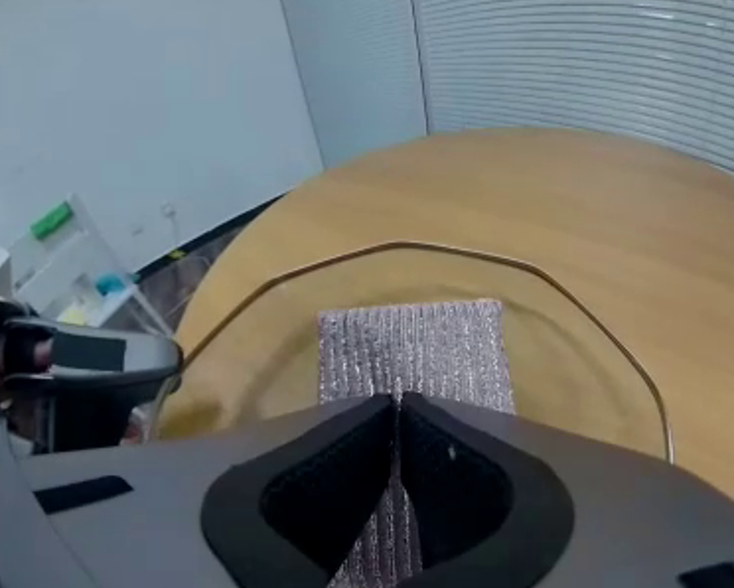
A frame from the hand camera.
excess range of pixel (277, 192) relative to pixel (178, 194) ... 0.31 meters
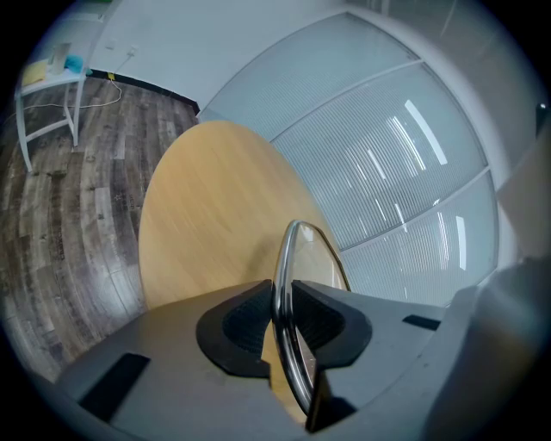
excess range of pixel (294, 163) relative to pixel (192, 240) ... 0.86 meters
